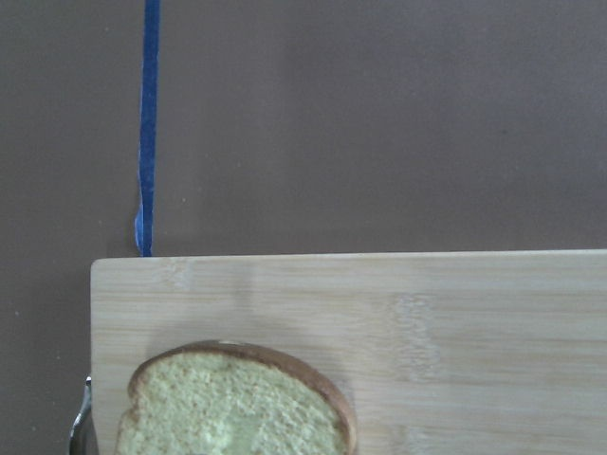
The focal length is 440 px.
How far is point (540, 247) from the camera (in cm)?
19.8
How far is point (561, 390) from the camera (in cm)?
18.0
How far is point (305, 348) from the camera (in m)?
0.204
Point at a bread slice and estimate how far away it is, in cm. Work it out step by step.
Position in the image: (207, 397)
Edge pixels: (130, 398), (344, 398)
Apparent size = 344 - 130 = 214 px
True size ≈ 9.8 cm
Distance = focal length × true size / apparent size = 440 × 9.8 / 214 = 20.1 cm
